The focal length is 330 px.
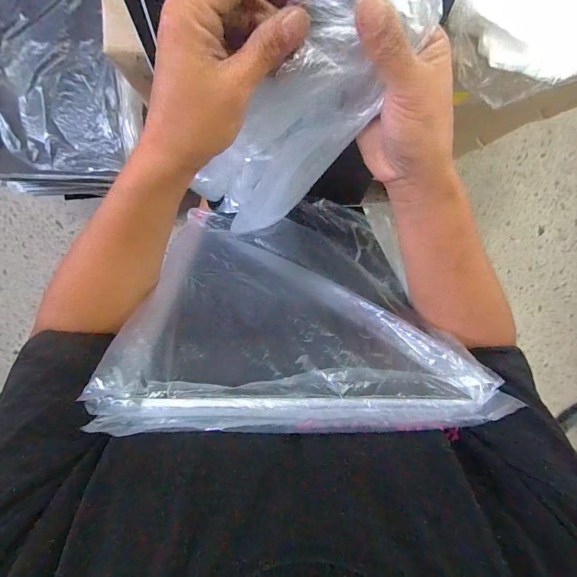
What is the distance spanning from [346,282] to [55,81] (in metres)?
0.638

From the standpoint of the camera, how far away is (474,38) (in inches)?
12.64

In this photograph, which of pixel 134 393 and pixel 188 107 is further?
pixel 134 393

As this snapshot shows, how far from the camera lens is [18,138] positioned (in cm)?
58.0

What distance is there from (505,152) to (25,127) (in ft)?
4.027

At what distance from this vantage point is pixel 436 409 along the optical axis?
240mm

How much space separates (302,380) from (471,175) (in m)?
1.043

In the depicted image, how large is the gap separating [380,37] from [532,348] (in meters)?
1.240

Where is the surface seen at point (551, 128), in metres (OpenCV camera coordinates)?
(0.812, -0.494, 1.011)

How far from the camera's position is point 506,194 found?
1.028 metres

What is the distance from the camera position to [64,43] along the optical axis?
569 millimetres

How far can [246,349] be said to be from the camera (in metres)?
0.271

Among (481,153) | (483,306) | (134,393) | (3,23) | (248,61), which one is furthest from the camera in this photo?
(481,153)

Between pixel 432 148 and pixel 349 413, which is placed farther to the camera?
pixel 349 413

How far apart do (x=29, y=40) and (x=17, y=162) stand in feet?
0.684

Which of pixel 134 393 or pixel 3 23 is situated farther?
pixel 3 23

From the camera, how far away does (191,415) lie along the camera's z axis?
0.732ft

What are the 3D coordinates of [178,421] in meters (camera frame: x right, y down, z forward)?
(-0.073, 0.089, 0.219)

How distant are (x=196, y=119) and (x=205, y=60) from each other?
30 millimetres

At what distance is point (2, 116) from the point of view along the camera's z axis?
571 mm

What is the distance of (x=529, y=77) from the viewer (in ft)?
1.099

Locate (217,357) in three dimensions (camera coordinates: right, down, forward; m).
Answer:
(-0.057, 0.056, 0.263)

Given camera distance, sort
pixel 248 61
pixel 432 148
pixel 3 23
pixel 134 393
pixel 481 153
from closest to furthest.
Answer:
pixel 248 61, pixel 432 148, pixel 134 393, pixel 3 23, pixel 481 153
